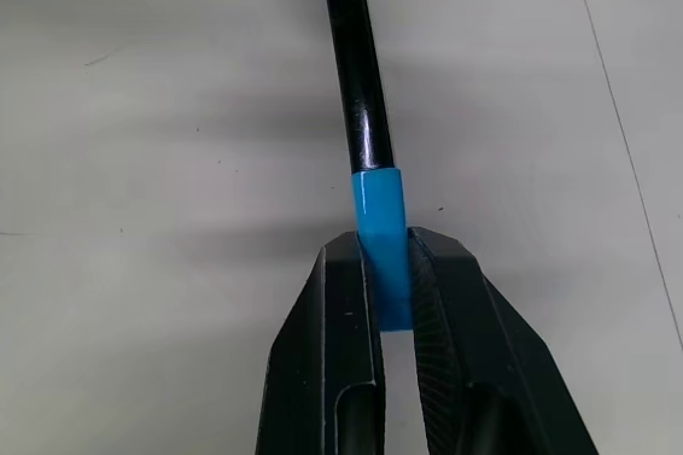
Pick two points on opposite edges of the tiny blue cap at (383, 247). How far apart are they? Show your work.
Actual size: about 3.2 cm
Opposite edges: (375, 169), (393, 330)
Size in pixels = sqrt((393 - 375)^2 + (330 - 169)^2) = 162 px
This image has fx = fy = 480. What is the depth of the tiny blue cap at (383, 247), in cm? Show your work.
Distance from the camera = focal length * actual size / size in pixels = 480 * 3.2 / 162 = 9.5 cm
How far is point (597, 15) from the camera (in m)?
0.249
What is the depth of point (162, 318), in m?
0.153
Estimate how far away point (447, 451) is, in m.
0.068
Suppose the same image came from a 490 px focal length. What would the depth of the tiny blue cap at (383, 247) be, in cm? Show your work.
Distance from the camera = focal length * actual size / size in pixels = 490 * 3.2 / 162 = 9.7 cm
